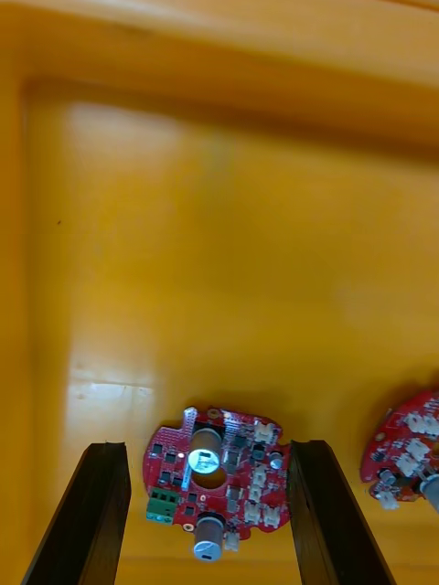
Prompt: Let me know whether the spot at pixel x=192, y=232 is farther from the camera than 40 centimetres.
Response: no

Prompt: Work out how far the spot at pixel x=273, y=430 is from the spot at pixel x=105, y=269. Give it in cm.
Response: 11.8 centimetres

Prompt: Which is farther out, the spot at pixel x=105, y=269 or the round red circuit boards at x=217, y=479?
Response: the round red circuit boards at x=217, y=479

